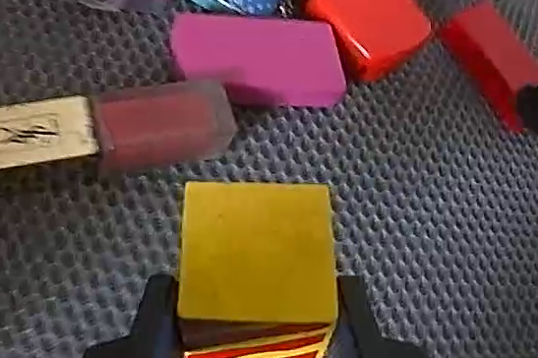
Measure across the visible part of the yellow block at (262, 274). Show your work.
Actual size ≈ 2.9 cm
Edges: (176, 274), (337, 274)
Size in pixels = 337 - 176 = 161 px
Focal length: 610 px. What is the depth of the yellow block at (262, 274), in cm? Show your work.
Distance from the camera = focal length · actual size / size in pixels = 610 · 2.9 / 161 = 11.0 cm
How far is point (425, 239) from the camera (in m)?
0.22
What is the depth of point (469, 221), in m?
0.23
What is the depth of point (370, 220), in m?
0.21
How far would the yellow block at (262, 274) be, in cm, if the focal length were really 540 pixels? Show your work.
Distance from the camera = focal length · actual size / size in pixels = 540 · 2.9 / 161 = 9.7 cm
